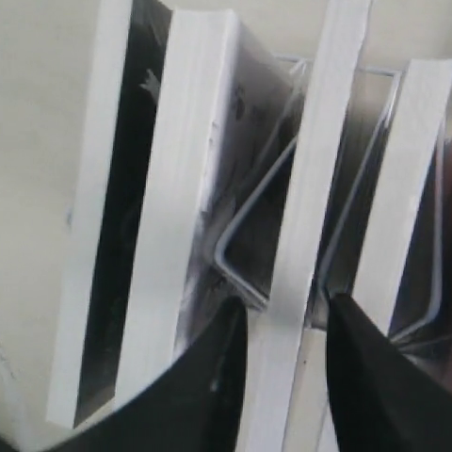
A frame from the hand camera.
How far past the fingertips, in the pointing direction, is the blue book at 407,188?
16 millimeters.
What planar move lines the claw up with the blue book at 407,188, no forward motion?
32 millimeters right and 33 millimeters up, roughly.
